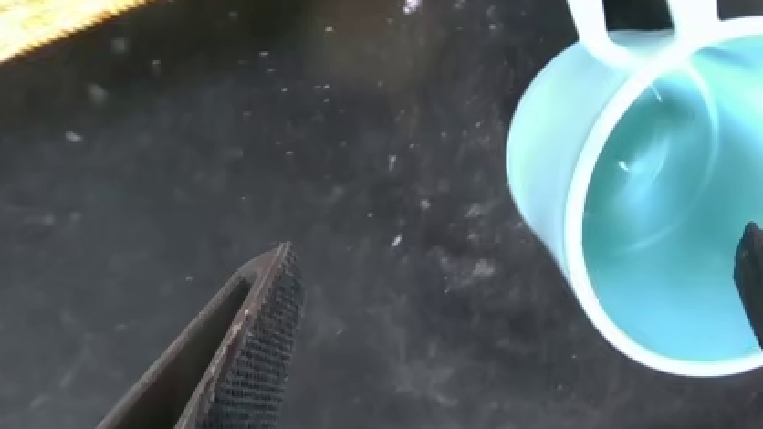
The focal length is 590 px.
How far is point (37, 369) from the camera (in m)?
0.21
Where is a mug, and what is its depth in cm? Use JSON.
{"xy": [701, 187], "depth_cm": 19.6}
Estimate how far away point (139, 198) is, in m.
0.20
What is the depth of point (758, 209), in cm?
17.0
